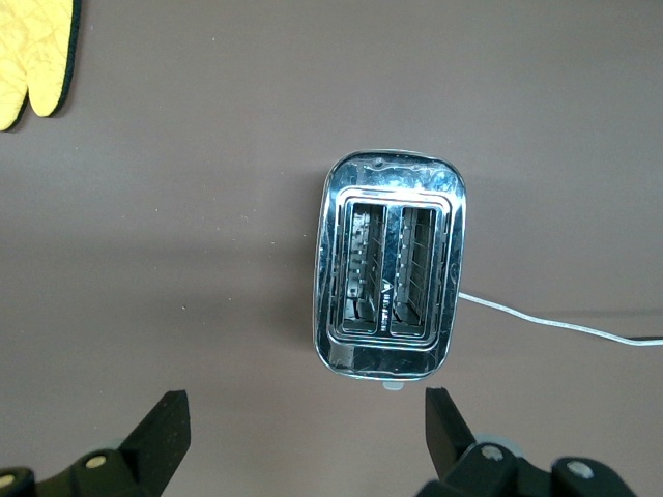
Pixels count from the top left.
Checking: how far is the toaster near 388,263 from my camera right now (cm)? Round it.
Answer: approx. 43 cm
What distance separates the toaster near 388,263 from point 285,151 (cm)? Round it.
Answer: approx. 26 cm
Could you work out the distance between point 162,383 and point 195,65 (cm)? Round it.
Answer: approx. 49 cm
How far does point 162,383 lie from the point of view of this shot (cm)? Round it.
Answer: approx. 63 cm
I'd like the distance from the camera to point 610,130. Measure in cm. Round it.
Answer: approx. 58 cm
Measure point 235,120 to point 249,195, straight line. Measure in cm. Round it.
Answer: approx. 11 cm
